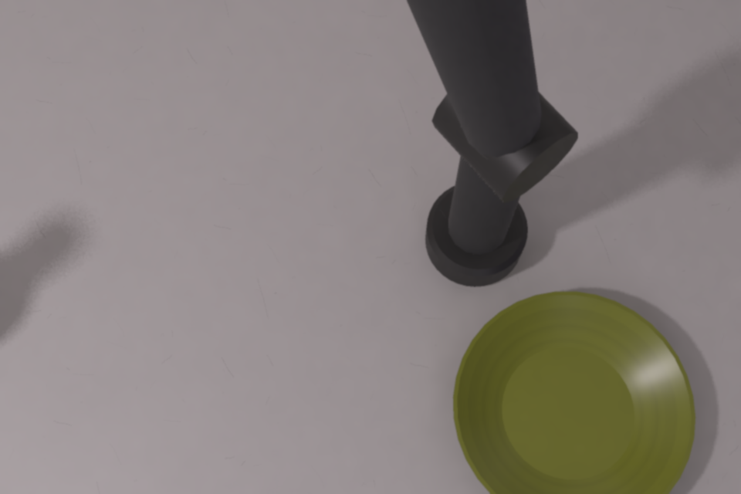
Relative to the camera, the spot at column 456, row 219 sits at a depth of 65 cm.
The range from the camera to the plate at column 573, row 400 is 68 cm.
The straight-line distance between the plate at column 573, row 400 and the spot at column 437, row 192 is 19 cm.
